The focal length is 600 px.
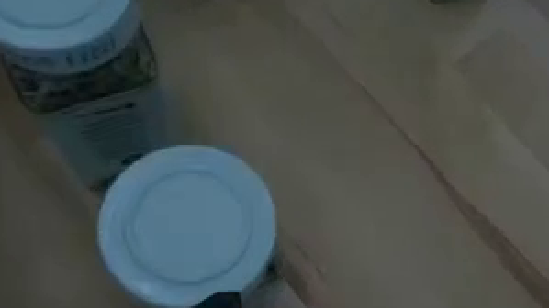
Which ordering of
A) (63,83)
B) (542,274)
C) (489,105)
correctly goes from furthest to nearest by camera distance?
(489,105)
(542,274)
(63,83)

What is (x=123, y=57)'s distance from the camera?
197 millimetres

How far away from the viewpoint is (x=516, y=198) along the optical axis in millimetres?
282

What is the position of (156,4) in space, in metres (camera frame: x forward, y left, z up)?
(0.312, 0.054, 0.071)

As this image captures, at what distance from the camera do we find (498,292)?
263 mm

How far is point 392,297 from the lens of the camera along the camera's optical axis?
26.1 cm

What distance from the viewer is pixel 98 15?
0.599 feet

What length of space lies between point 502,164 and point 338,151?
0.275ft

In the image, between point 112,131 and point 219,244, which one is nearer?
point 219,244

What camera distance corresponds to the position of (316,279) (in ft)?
0.863

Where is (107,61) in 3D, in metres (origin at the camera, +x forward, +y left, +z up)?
(0.191, 0.047, 0.027)

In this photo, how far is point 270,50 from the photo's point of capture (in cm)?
30.6

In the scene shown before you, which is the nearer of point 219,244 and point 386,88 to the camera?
point 219,244

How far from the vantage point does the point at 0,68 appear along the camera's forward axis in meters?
0.294

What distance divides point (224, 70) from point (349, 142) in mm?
68

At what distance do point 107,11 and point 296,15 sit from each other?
0.147 metres

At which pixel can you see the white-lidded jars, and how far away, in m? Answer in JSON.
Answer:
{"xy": [186, 226], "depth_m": 0.161}
